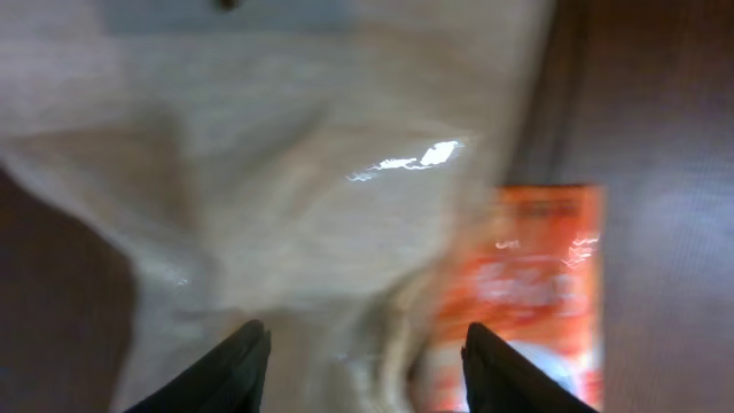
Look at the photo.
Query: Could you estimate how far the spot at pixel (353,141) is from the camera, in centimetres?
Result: About 14.2cm
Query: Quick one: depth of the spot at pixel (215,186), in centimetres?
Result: About 14.8cm
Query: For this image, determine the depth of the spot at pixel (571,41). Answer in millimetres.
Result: About 134mm
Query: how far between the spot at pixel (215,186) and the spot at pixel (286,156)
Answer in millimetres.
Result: About 31mm
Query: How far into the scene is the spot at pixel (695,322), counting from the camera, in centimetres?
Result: About 13.4cm
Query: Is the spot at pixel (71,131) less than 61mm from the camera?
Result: Nope
